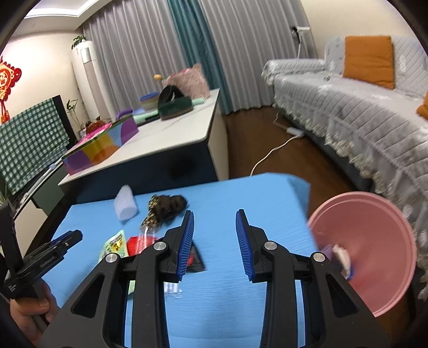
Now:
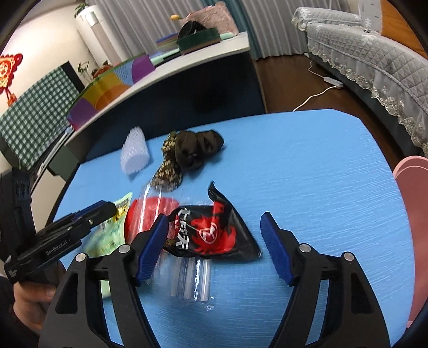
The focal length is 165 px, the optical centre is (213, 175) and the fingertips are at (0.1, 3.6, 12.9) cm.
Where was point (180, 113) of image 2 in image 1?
[158, 179]
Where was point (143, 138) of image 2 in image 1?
[132, 195]
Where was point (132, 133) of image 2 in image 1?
[124, 189]
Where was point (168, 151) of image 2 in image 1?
[152, 208]
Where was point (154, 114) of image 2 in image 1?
[137, 175]
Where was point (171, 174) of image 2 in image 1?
[154, 222]
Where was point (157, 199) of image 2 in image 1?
[147, 236]
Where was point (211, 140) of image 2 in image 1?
[179, 202]
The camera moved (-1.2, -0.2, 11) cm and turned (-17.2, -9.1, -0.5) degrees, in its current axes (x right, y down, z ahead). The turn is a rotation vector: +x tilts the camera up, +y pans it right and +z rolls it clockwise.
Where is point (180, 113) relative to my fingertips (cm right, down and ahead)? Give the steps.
Match in image 1: (158, 179)
Lens distortion: too large to triangulate
Depth by eye ≈ 24.0 cm
Right of the camera ≈ -5.2 cm
Down from the camera ≈ -9.6 cm
From the fingertips = (right, down, depth) - fingertips = (-5.2, -9.6, 24.0) - (0.1, 3.6, 12.9) = (-5.3, -13.2, 11.1) cm
Would the fingertips close on that exact spot? no
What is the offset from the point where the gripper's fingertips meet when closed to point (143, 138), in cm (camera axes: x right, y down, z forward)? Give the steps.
Match in image 1: (132, 195)
Lens distortion: too large to triangulate
Depth by eye ≈ 25.7 cm
Right of the camera ≈ -11.9 cm
Down from the camera ≈ -6.3 cm
From the fingertips = (right, down, depth) - fingertips = (-11.9, -6.3, 25.7) - (0.1, 3.6, 12.9) = (-12.0, -9.9, 12.8) cm
Would the fingertips close on that exact spot? no
